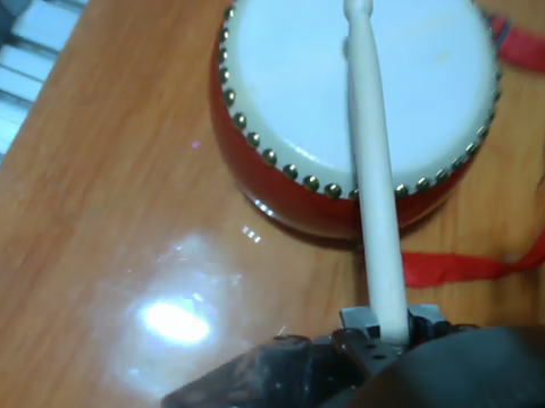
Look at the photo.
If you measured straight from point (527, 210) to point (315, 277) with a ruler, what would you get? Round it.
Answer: 7 inches
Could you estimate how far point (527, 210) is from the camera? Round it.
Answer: 16 inches
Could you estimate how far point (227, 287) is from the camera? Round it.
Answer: 14 inches
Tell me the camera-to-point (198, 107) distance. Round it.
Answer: 16 inches
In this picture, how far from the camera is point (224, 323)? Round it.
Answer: 14 inches
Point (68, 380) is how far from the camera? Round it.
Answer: 14 inches
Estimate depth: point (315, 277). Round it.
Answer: 15 inches
